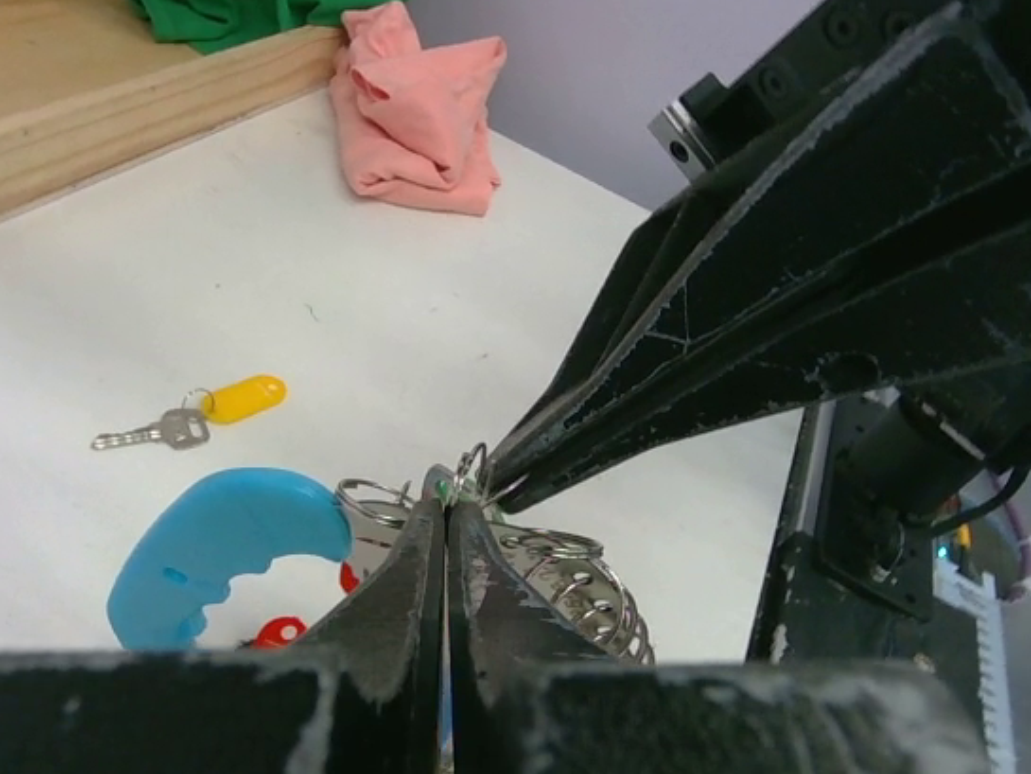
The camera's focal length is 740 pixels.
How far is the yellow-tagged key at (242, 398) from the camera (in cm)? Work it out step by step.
Real span ≈ 4.6 cm
Opposite edges: (204, 414), (283, 383)
Span in the image = sqrt((283 - 204)^2 + (414 - 383)^2) = 85 px
Depth = focal length * real span / span in the image = 740 * 4.6 / 85 = 40.0 cm
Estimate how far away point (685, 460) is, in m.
0.457
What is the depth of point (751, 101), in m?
0.151
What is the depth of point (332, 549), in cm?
16.1
